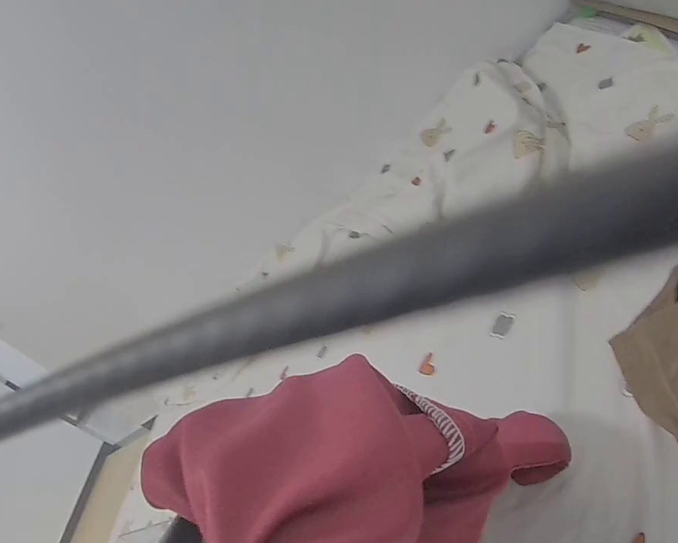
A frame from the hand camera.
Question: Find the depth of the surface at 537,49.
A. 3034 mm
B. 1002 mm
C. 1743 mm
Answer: B

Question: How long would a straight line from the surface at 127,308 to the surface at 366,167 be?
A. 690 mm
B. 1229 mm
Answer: B

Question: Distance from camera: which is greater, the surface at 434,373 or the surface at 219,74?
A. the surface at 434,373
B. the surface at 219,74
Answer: B

